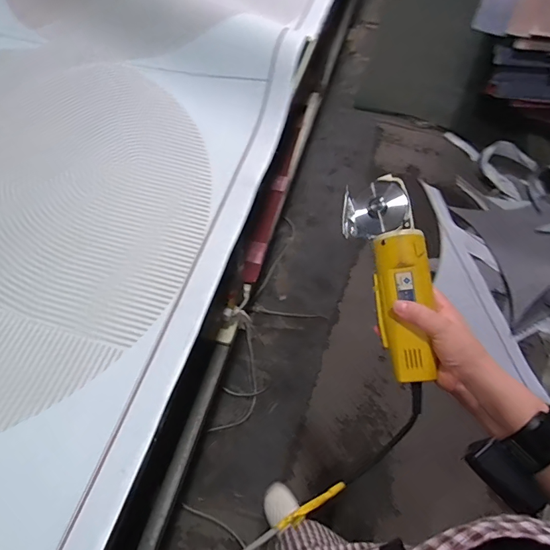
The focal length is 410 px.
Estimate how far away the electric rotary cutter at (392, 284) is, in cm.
47.9
